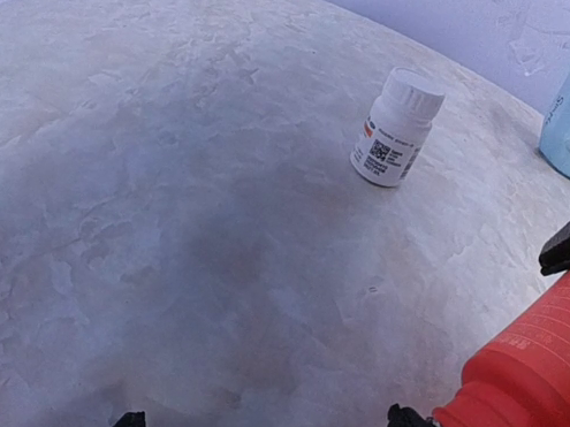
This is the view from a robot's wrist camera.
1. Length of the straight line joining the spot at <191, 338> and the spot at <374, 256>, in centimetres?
approximately 8.9 centimeters
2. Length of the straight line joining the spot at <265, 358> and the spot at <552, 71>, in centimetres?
approximately 60.0 centimeters
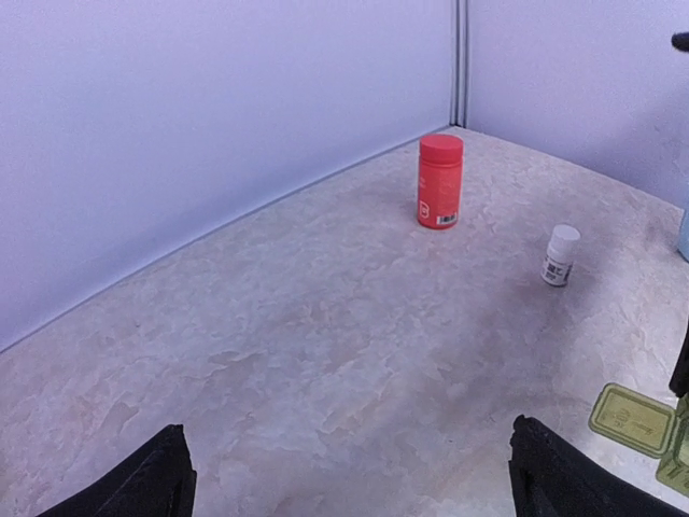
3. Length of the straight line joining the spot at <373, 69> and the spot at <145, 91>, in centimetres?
approximately 38.8 centimeters
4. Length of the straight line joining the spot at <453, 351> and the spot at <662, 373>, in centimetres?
approximately 20.9 centimeters
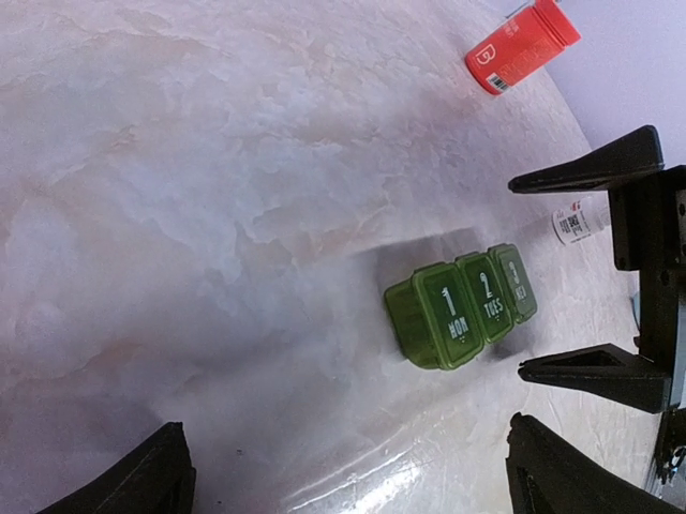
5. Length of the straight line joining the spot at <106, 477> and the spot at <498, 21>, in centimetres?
approximately 68.3 centimeters
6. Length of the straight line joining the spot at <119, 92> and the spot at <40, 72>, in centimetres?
approximately 3.7 centimeters
